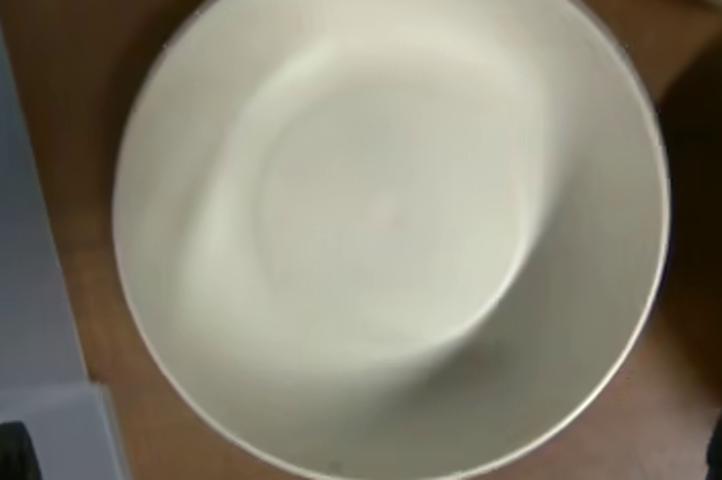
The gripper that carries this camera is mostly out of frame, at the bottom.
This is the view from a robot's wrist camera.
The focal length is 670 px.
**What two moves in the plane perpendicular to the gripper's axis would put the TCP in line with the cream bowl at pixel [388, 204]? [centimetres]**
right by 1.2, then down by 4.5

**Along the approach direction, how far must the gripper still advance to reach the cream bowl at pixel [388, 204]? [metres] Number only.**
0.196

